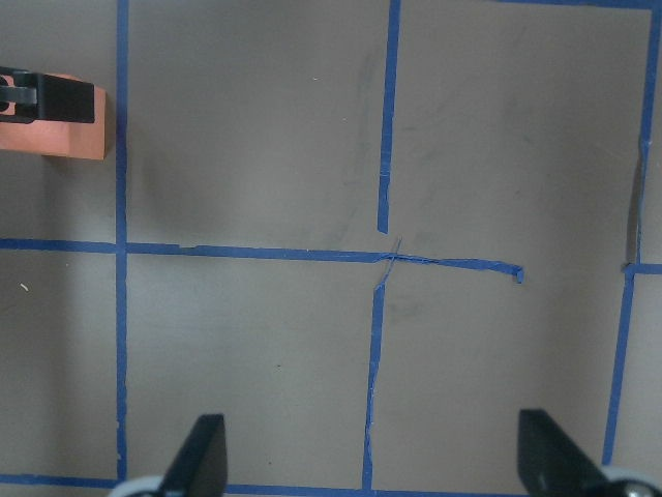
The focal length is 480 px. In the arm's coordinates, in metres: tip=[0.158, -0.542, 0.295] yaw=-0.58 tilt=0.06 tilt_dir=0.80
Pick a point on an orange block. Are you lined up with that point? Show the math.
Orange block: at (81, 140)
Going straight down, the gripper lands at: (345, 296)
Gap right in the image ~ -0.217 m
Gap up in the image ~ 0.143 m
Image right, in the arm's axes = (cos(yaw), sin(yaw)) = (cos(-0.58), sin(-0.58)) = (0.836, -0.548)
Image up, in the arm's axes = (-sin(yaw), cos(yaw)) = (0.548, 0.836)
Move = gap right * image right + gap up * image up = -0.217 * (0.836, -0.548) + 0.143 * (0.548, 0.836) = (-0.103, 0.238) m
Goal = tip + move = (0.158, -0.542) + (-0.103, 0.238) = (0.055, -0.304) m
Distance to move = sqrt((-0.103)**2 + 0.238**2) = 0.259 m
Lined up (within 0.02 m)? 0.259 >= 0.02, so no
